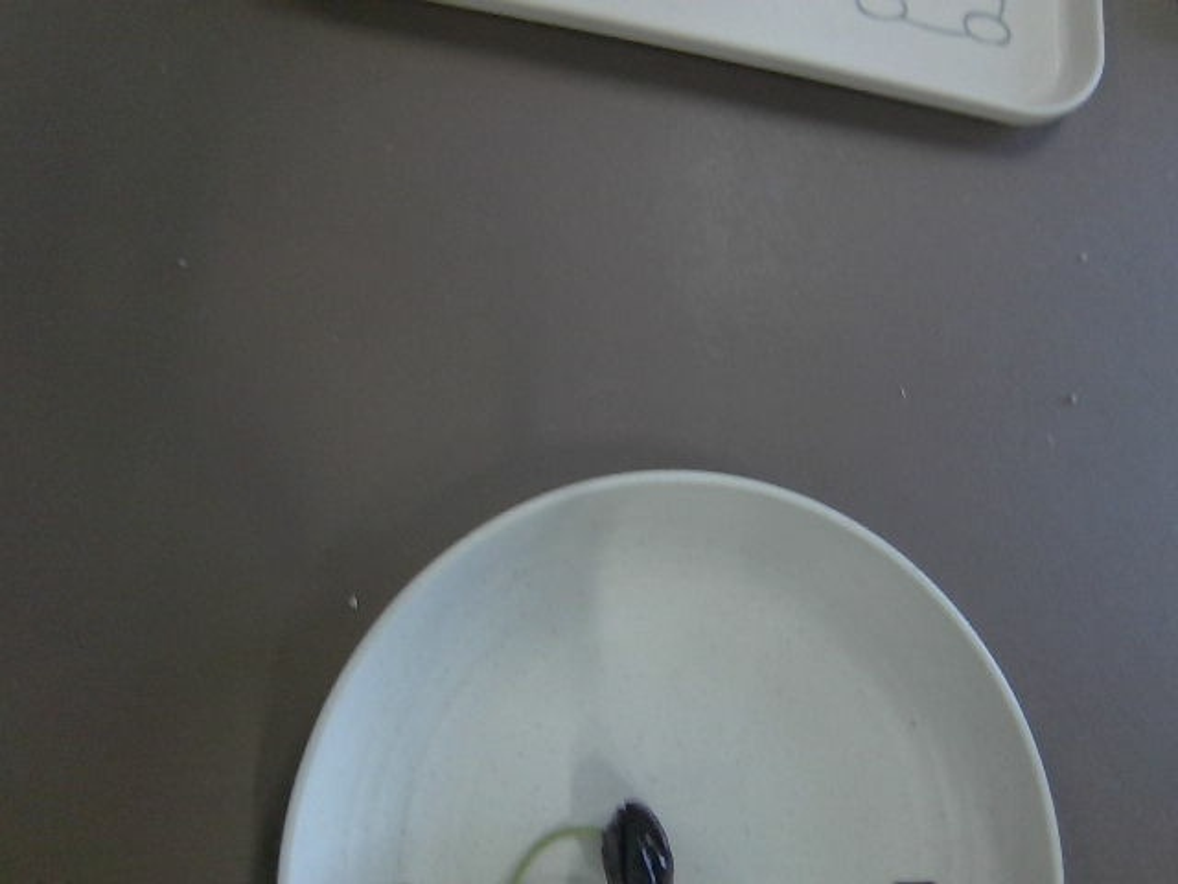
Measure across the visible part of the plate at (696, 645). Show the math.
True size ≈ 17.7 cm
Opposite edges: (339, 677), (1002, 677)
Apparent size = 1002 - 339 = 663 px
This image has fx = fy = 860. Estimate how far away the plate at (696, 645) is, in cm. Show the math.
Depth = focal length · true size / apparent size = 860 · 17.7 / 663 = 23.0 cm
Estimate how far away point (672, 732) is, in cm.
23.5
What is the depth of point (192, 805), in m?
0.216
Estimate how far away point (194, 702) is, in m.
0.221
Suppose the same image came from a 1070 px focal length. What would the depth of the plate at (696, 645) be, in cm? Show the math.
Depth = focal length · true size / apparent size = 1070 · 17.7 / 663 = 28.6 cm
